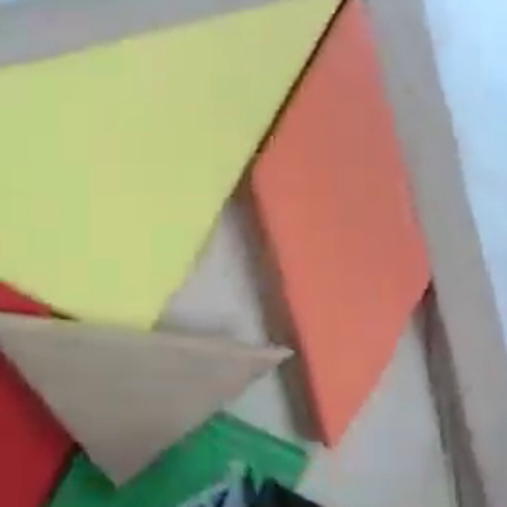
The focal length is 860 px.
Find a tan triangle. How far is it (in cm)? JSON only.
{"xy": [123, 379], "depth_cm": 13.8}
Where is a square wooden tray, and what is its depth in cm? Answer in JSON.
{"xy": [77, 4], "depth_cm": 13.7}
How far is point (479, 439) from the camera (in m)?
0.151
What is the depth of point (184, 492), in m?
0.145
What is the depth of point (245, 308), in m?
0.145
